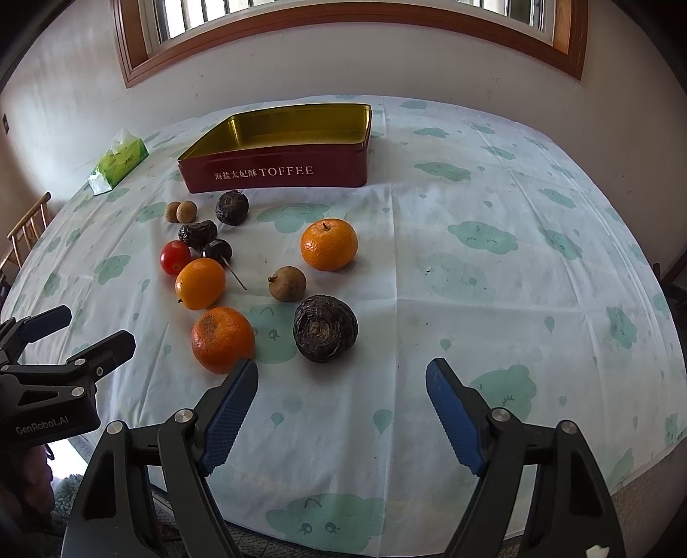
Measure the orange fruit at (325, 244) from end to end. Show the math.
True size ≈ 4.1 cm
Edge pixels: (300, 244), (357, 244)
Size in the image = 357 - 300 = 57 px
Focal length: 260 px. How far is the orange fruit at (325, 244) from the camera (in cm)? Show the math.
Distance from the camera = focal length × true size / size in the image = 260 × 4.1 / 57 = 18.7 cm
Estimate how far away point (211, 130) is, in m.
0.310
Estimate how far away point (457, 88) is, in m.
0.522
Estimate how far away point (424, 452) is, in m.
0.124
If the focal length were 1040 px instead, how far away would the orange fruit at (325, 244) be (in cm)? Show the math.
Distance from the camera = focal length × true size / size in the image = 1040 × 4.1 / 57 = 74.8 cm
